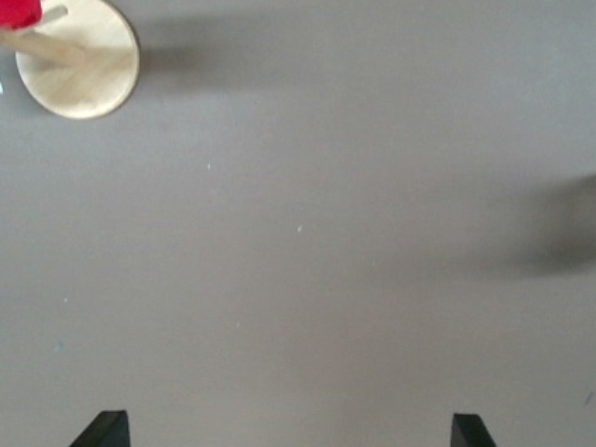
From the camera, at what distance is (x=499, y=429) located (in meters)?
0.633

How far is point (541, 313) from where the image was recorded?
607 millimetres

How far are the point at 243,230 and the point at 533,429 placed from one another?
41.8cm

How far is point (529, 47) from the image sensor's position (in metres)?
0.560

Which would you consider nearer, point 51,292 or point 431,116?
point 431,116

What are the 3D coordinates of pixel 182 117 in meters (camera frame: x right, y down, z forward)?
(-0.122, -0.112, 0.591)

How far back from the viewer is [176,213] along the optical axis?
60.8 cm

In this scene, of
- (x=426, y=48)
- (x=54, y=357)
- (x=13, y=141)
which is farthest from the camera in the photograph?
(x=54, y=357)

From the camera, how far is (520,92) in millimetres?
568

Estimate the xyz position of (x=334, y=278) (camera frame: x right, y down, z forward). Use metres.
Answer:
(0.042, 0.062, 0.612)

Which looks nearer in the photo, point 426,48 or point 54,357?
point 426,48

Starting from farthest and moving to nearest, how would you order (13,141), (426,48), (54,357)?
(54,357) → (13,141) → (426,48)

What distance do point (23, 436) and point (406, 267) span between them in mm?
502

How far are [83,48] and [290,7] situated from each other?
0.710 ft

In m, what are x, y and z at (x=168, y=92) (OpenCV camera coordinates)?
(-0.136, -0.138, 0.587)

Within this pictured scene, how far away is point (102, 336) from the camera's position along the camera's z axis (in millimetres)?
637

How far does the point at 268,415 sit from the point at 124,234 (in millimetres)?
268

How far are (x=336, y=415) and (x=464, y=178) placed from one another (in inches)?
12.30

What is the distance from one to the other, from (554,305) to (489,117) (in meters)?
0.226

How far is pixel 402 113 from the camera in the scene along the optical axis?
1.897 ft

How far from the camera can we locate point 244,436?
0.650m

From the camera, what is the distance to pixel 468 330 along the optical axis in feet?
2.017
